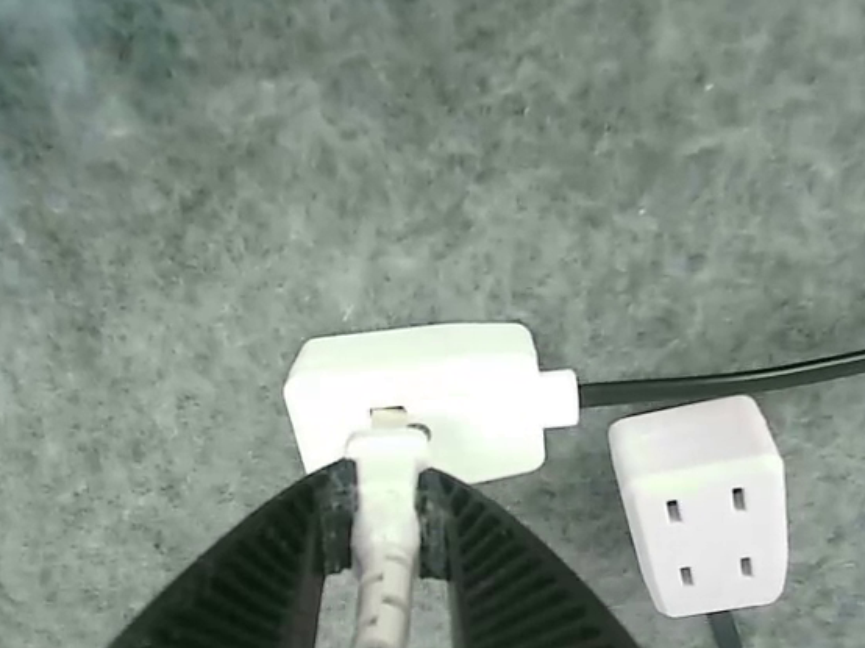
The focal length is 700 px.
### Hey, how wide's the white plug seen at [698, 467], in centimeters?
Roughly 2.9 cm.

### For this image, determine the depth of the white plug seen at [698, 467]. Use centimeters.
It's roughly 13.2 cm from the lens.

